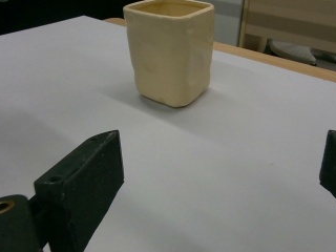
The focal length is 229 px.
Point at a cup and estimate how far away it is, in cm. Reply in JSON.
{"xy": [170, 52], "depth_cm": 23.8}
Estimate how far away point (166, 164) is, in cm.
22.2
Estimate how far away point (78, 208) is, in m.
0.064
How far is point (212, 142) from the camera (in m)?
0.248
